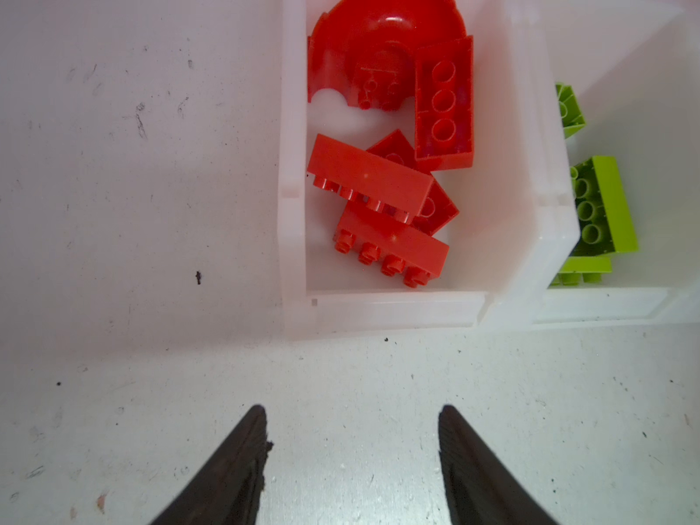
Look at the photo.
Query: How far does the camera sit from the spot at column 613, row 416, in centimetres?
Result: 20.6
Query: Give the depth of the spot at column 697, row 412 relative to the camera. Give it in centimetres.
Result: 21.7
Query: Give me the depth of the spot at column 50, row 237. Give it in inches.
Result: 6.6
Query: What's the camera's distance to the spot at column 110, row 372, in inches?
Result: 6.4
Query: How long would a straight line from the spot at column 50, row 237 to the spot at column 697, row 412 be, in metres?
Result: 0.447
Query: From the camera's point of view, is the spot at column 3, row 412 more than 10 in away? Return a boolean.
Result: false
